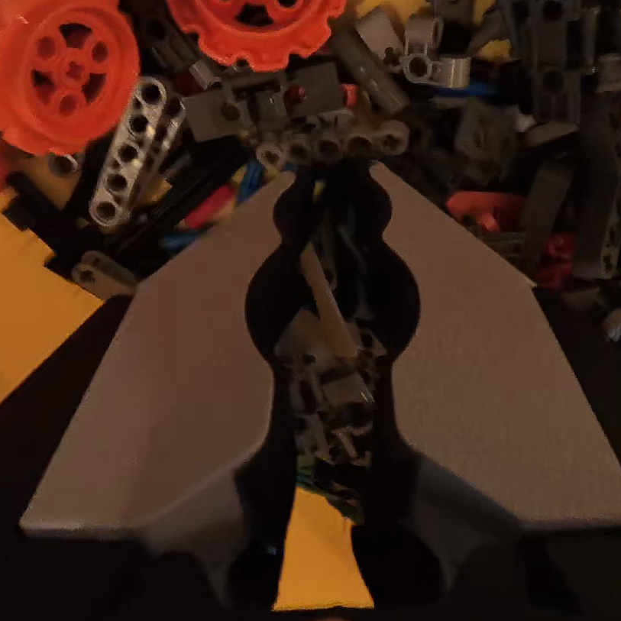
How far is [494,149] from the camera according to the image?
14.2cm

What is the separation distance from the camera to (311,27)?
13.2cm

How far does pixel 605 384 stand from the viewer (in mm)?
80

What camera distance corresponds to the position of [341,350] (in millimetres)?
164

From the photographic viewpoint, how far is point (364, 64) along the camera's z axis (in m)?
0.139

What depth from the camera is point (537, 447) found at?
0.073m

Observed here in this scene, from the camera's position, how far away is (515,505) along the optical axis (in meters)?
0.068
